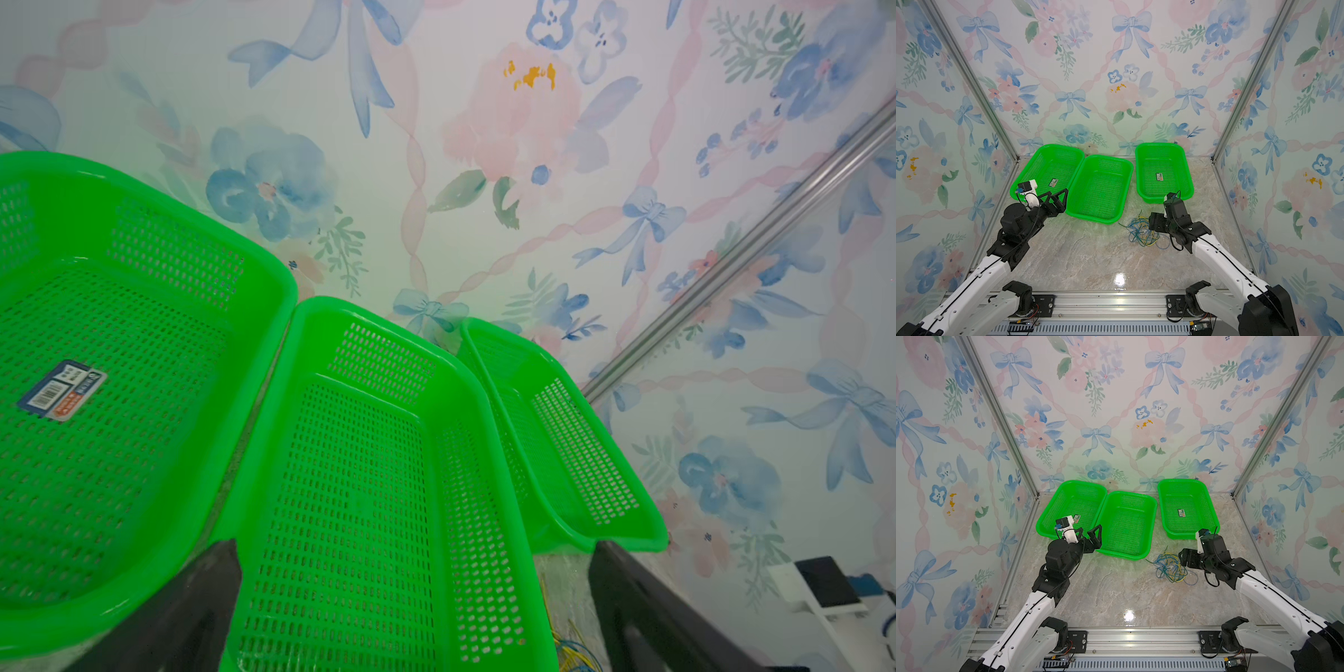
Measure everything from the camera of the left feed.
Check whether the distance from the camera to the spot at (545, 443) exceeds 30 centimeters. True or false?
True

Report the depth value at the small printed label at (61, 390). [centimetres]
28.2 centimeters

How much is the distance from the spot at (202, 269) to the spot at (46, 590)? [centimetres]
30.1 centimeters

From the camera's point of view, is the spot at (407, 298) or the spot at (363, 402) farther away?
The spot at (407, 298)

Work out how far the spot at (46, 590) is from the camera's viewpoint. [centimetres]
20.9 centimeters

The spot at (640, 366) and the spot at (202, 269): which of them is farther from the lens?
The spot at (640, 366)

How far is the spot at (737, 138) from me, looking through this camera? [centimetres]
63.6 centimeters

